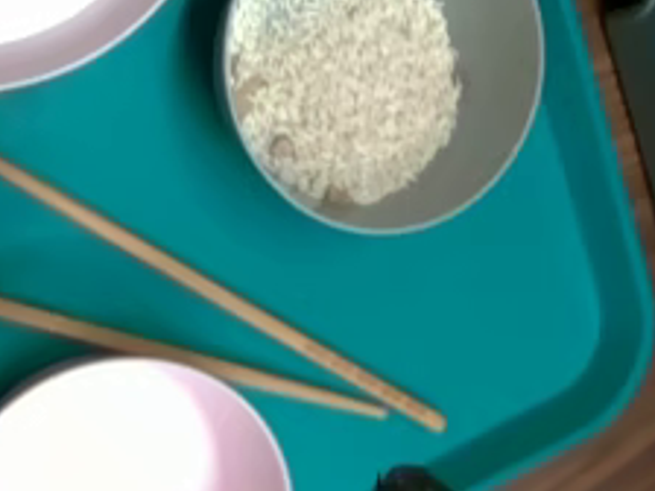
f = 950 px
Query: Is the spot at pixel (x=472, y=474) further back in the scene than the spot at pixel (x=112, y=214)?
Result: Yes
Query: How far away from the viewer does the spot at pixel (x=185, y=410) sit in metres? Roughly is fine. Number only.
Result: 0.34
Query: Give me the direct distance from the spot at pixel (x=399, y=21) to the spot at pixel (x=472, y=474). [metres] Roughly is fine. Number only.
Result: 0.19
